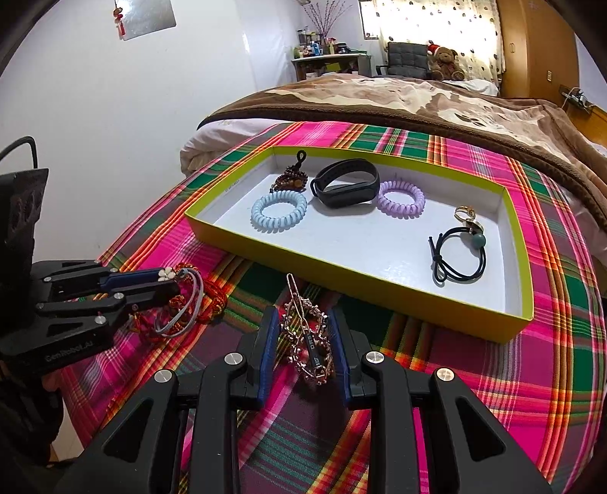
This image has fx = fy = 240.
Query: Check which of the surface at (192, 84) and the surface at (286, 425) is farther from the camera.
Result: The surface at (192, 84)
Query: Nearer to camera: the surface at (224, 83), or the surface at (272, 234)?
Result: The surface at (272, 234)
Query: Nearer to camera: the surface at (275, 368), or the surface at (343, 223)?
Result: The surface at (275, 368)
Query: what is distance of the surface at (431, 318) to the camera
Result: 12.1 cm
